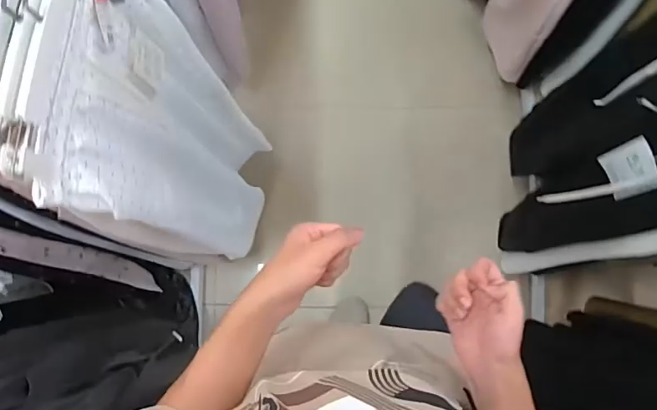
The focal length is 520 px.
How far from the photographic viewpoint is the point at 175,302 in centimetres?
136.2

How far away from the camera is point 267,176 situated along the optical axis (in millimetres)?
1577

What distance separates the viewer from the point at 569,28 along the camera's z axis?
1182 millimetres

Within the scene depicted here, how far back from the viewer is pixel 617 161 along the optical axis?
70.9 cm

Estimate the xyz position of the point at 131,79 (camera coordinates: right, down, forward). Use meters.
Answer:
(-0.243, -0.154, 0.591)

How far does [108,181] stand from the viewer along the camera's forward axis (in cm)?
53.4

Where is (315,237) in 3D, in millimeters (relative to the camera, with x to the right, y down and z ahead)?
(-13, 32, 504)

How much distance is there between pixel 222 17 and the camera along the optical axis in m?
1.17

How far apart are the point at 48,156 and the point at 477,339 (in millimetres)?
468

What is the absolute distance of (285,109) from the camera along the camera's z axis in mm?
1655

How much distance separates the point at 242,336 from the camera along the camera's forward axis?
464 millimetres

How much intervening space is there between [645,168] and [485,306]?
0.34 m

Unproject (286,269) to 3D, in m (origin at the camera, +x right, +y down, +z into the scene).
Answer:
(-0.038, 0.059, 0.469)

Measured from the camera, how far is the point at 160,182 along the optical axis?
0.68 m
